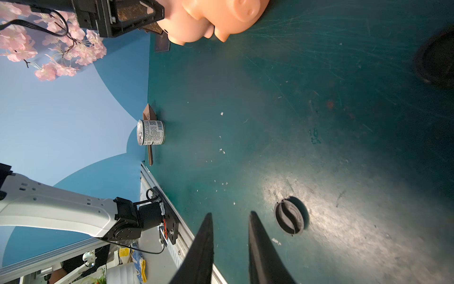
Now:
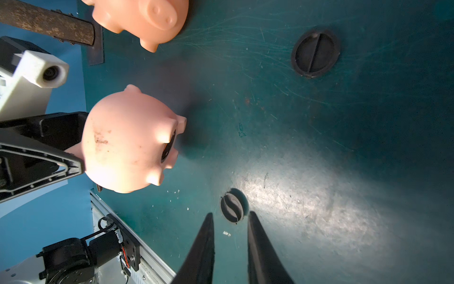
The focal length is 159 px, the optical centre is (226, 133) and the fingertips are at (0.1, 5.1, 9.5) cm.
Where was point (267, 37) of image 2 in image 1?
[375, 31]
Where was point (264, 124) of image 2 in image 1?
[350, 134]
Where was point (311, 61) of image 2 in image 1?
[450, 65]
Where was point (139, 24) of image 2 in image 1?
[221, 14]
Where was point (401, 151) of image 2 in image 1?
out of view
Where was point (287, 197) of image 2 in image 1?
[370, 227]
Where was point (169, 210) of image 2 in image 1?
[213, 198]
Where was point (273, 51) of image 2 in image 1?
[382, 48]
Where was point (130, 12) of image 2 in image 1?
[216, 1]
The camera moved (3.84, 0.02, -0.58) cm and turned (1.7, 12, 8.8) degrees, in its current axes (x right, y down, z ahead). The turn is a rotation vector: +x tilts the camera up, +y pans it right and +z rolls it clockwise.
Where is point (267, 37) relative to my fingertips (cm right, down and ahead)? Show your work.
Match in image 1: (375, 31)
Lens distortion: small
With the camera's turn undone = (375, 31) rotated by (-1.7, -12, -8.8) degrees = (307, 35)
Shift in x = 307 − 267 = 40 px
Pixels from centre = 307 − 226 = 81 px
Depth = (focal length × move right − pixels from centre × move ahead) / shift = (159 × 3.84 − 81 × (-0.58)) / 40 = (610.56 − (-46.98)) / 40 = 657.54 / 40 = 16.4 cm
Right of the camera ≈ 4.1 cm
Down from the camera ≈ -9.1 cm
From the fingertips = (right, down, depth) − fingertips = (4.1, -9.1, 16.4) − (0.1, 5.1, 9.5) = (4.0, -14.2, 6.9) cm
Between the fingers? no
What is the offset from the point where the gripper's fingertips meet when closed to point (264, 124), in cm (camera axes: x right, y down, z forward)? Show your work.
Match in image 1: (350, 134)
Lens distortion: small
With the camera's turn undone = (350, 134) rotated by (-1.7, -12, -8.8) degrees = (303, 124)
Shift in x = 303 − 264 = 39 px
Pixels from centre = 303 − 226 = 77 px
Depth = (focal length × move right − pixels from centre × move ahead) / shift = (159 × 3.84 − 77 × (-0.58)) / 39 = (610.56 − (-44.66)) / 39 = 655.22 / 39 = 16.8 cm
Right of the camera ≈ 3.9 cm
Down from the camera ≈ -0.8 cm
From the fingertips = (right, down, depth) − fingertips = (3.9, -0.8, 16.8) − (0.1, 5.1, 9.5) = (3.8, -5.9, 7.3) cm
Between the fingers? no
